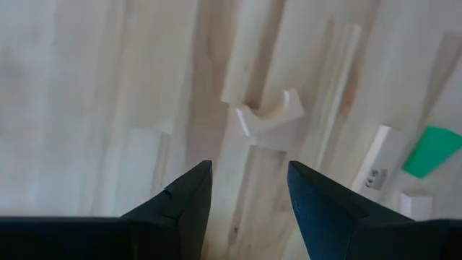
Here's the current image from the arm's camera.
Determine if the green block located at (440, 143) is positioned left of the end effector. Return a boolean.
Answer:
false
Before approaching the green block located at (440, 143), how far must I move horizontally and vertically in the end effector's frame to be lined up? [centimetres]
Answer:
23 to the right; 5 down
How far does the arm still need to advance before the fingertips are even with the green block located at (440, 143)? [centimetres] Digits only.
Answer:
15
